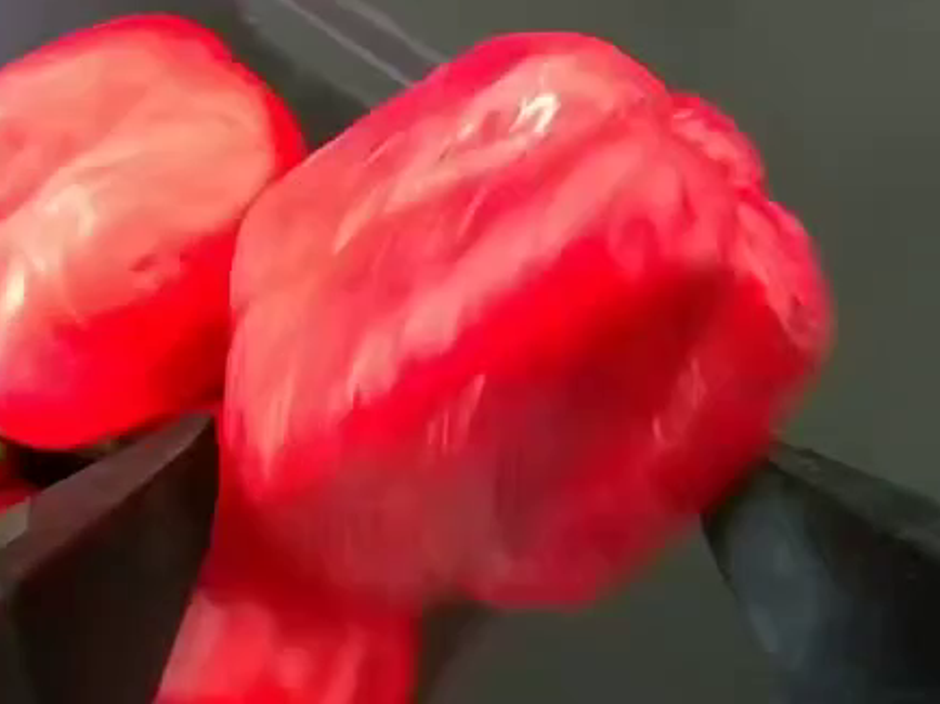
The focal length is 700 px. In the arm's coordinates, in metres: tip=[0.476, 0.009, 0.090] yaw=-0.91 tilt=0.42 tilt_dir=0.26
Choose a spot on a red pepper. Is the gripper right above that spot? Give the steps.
Red pepper: at (507, 326)
Spot straight below the gripper: (458, 444)
Gap right in the picture ≈ -0.004 m
Gap up in the picture ≈ 0.017 m
Picture right, in the arm's axes = (cos(yaw), sin(yaw)) = (cos(-0.91), sin(-0.91)) = (0.614, -0.790)
Picture up, in the arm's axes = (-sin(yaw), cos(yaw)) = (0.790, 0.614)
Move = gap right * picture right + gap up * picture up = -0.004 * (0.614, -0.790) + 0.017 * (0.790, 0.614) = (0.011, 0.014) m
Target = tip + move = (0.476, 0.009) + (0.011, 0.014) = (0.487, 0.023) m
Length of the move = sqrt(0.011^2 + 0.014^2) = 0.018 m
Lined up (within 0.02 m)? 0.018 < 0.02, so yes
